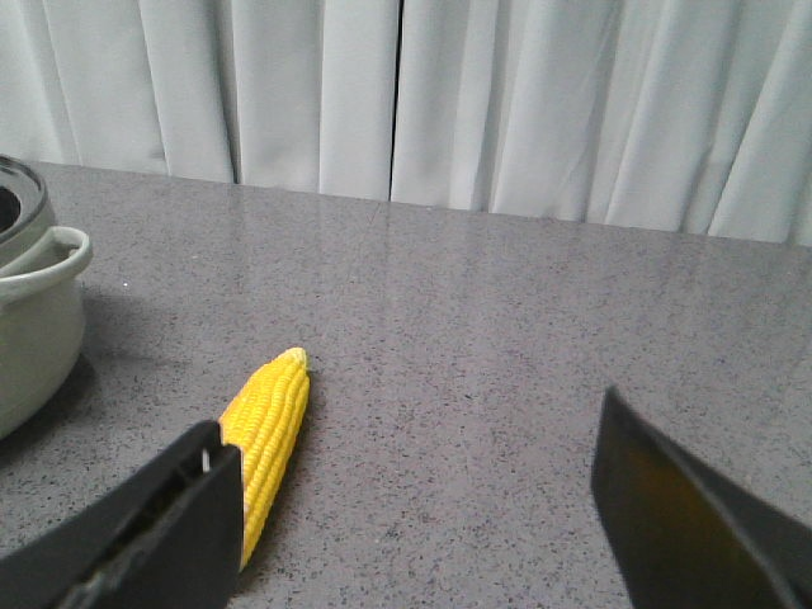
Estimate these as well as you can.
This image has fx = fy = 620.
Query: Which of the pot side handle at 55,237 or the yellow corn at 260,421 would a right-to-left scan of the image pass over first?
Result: The yellow corn.
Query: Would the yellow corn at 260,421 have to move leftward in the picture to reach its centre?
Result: No.
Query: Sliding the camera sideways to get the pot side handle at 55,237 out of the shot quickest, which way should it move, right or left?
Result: Right.
